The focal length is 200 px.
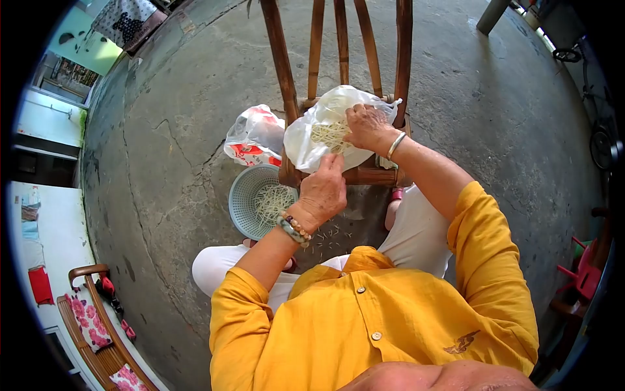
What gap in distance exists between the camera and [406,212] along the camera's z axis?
39.4cm

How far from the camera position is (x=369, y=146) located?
0.362 m

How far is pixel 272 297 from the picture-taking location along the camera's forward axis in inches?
17.57

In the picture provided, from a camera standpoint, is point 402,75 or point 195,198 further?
point 195,198

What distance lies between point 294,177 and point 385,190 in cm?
40.4

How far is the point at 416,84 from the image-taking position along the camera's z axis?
0.742 m

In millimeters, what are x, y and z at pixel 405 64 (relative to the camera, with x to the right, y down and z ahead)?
(200, -291, 361)

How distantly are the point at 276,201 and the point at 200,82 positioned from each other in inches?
35.43

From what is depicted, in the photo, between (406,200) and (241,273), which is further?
(406,200)

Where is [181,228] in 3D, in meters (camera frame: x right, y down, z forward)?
(-0.722, 0.196, 0.857)

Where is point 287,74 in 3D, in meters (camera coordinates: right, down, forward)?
(-0.072, -0.272, 0.404)

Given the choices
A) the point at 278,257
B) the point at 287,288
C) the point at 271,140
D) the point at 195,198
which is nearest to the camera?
the point at 278,257

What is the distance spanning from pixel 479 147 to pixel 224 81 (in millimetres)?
1338

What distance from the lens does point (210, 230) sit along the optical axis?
32.75 inches

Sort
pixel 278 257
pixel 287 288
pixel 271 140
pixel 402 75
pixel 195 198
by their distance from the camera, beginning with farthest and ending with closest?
pixel 195 198, pixel 271 140, pixel 287 288, pixel 402 75, pixel 278 257

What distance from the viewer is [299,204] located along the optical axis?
0.340 m

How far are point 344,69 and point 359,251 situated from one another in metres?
0.449

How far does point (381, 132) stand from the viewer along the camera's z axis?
34.3 cm

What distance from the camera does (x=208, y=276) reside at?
35.5 cm

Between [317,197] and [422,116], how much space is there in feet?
2.242

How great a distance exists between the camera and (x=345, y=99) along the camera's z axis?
42.3 cm

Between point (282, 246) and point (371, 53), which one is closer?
point (282, 246)

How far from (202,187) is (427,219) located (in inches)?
36.89
